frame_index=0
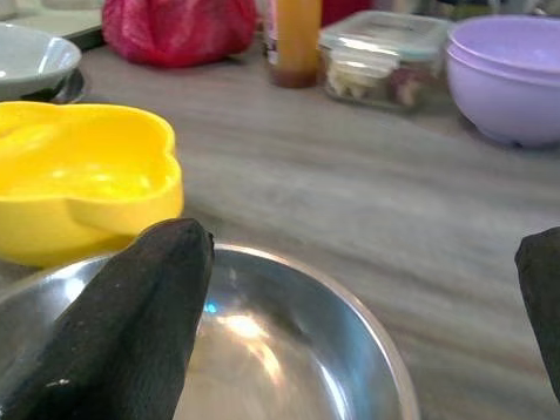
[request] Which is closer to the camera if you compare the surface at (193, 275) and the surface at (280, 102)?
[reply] The surface at (193, 275).
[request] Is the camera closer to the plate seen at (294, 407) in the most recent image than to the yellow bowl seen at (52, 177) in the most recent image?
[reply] Yes.
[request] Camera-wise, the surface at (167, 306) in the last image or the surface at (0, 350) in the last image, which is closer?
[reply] The surface at (167, 306) in the last image.
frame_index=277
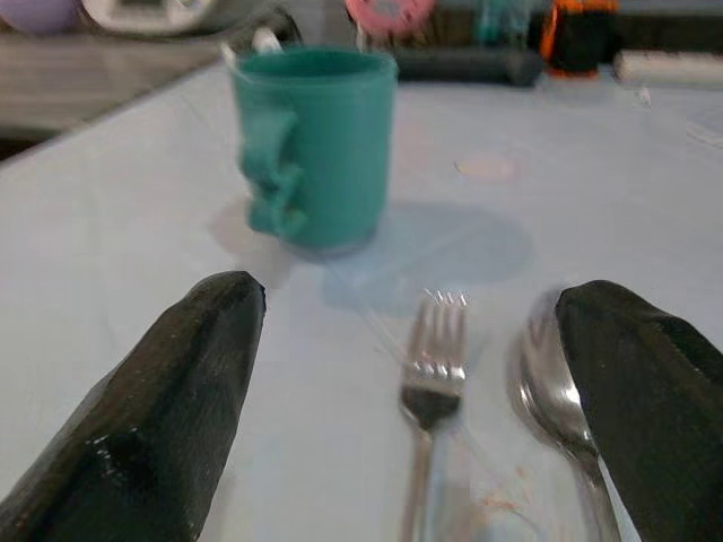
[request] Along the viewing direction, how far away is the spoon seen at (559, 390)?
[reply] 17.2 centimetres.
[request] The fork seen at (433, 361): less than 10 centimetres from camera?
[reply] No.
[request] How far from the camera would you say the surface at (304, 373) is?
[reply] 18.9 centimetres.
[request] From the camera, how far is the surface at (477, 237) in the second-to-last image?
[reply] 27.0 centimetres.
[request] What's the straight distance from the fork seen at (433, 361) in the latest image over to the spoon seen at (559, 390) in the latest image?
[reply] 4.9 centimetres.
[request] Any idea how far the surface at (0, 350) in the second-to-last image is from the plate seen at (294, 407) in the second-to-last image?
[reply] 10.7 centimetres.
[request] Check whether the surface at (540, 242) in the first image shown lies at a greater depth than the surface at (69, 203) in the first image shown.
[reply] No.
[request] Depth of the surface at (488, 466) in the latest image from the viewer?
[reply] 15.6 centimetres.
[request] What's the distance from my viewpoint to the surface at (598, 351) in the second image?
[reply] 8.7 centimetres.
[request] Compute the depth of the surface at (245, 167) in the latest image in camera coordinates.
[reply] 19.9 centimetres.
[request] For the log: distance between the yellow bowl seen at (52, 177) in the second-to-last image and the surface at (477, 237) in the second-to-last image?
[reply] 24.5 centimetres.
